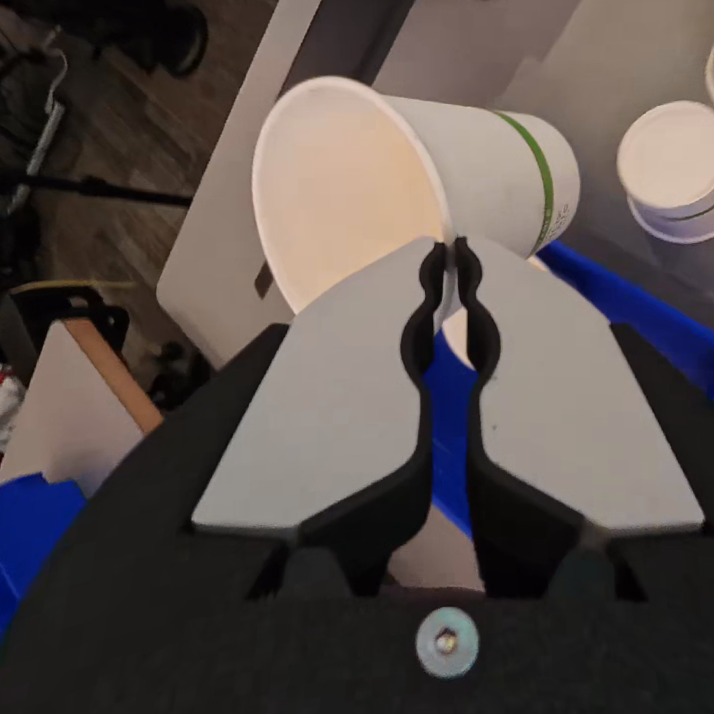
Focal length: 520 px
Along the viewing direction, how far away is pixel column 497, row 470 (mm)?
70 mm
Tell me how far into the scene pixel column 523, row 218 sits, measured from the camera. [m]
0.164 m
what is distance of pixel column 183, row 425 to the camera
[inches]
3.3 in
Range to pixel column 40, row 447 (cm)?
78.7 cm
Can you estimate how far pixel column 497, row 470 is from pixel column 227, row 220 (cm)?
66.0 cm
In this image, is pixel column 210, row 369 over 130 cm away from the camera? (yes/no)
yes
